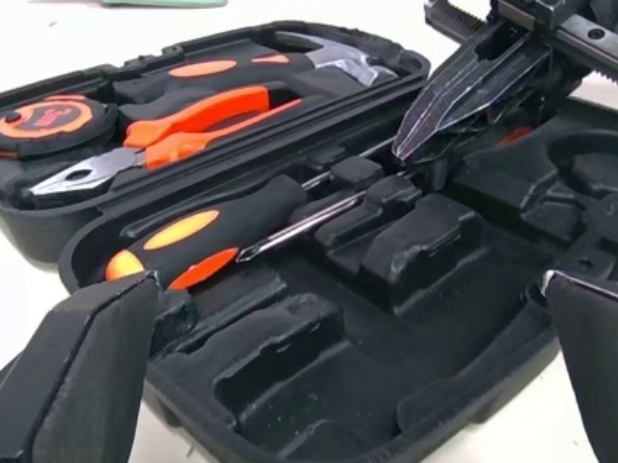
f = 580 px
> Could you check which is nearer to the camera, the spot at pixel 465,123 or the spot at pixel 282,460?
spot at pixel 282,460
> Estimate depth: the spot at pixel 5,165. Give it in centimeters. A rough figure will do.
25
> Depth estimate for the spot at pixel 288,155, please. Give it in centimeters. A rough figure will do.
25
> Depth of the spot at pixel 488,281 from the viewer in centimeters? A rough figure will do.
20
